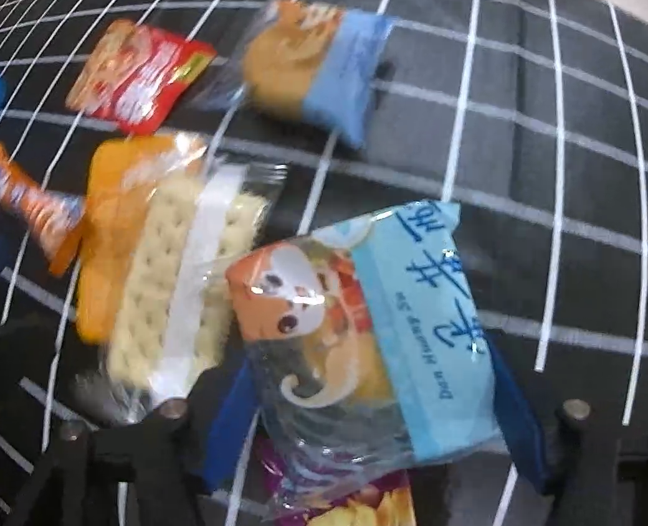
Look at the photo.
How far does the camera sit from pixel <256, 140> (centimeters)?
15.7 centimeters
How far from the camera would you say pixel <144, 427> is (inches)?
2.9 inches
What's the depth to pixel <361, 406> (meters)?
0.098 meters
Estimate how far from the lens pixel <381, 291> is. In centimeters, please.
10.3 centimeters
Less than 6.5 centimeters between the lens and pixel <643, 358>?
No
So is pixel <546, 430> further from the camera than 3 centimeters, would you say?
Yes
